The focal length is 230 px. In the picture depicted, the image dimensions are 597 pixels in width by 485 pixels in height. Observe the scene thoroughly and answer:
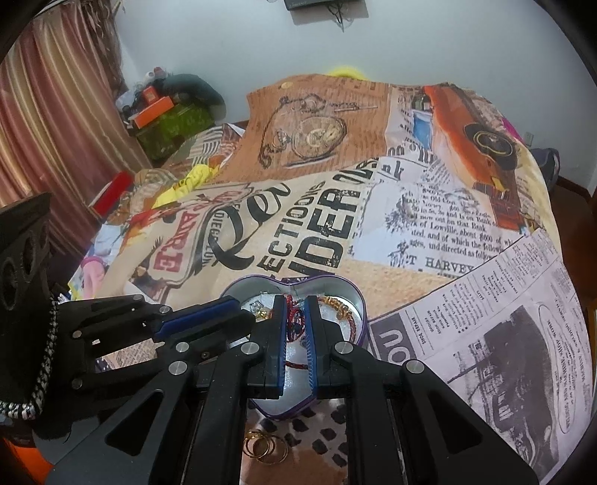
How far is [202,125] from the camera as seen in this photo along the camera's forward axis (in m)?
1.472

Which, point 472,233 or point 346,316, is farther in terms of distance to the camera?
point 472,233

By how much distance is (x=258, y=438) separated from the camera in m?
0.109

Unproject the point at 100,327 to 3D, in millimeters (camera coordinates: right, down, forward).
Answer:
(-109, 46, 93)

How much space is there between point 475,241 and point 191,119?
1.734 meters

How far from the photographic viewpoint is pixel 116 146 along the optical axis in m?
1.272

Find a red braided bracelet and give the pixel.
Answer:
(296,322)

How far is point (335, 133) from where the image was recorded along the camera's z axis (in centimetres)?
45.6

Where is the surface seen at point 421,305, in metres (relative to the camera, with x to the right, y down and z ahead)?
(0.101, 0.046, 0.153)

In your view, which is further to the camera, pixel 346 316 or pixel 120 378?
pixel 346 316

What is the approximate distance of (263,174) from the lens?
48.9 cm

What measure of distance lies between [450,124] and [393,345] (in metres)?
0.566

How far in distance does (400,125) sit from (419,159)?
0.465ft

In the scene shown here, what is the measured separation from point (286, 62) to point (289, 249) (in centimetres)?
141.1

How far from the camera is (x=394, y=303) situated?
6.36 inches

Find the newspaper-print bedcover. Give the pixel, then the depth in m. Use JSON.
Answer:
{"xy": [429, 224], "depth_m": 0.191}

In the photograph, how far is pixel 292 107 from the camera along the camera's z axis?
500 mm

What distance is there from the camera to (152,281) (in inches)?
9.52

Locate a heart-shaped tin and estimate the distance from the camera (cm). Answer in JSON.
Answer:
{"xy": [244, 289], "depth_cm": 16.5}

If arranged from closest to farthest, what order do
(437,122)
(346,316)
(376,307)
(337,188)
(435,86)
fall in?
(346,316) < (376,307) < (337,188) < (437,122) < (435,86)

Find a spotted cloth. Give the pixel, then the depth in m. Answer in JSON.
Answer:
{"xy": [325, 437], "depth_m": 0.108}

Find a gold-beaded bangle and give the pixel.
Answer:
(337, 307)
